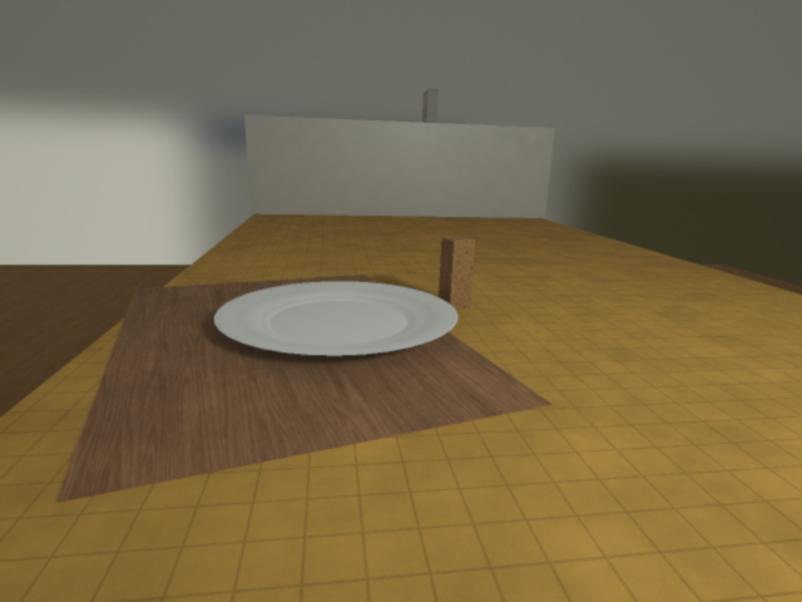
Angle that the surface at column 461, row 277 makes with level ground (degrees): 90
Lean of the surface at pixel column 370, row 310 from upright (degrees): 90
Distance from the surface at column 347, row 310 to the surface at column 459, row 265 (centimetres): 14.2
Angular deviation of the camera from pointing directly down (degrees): 74
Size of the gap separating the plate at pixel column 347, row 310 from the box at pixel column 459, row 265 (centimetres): 1.3
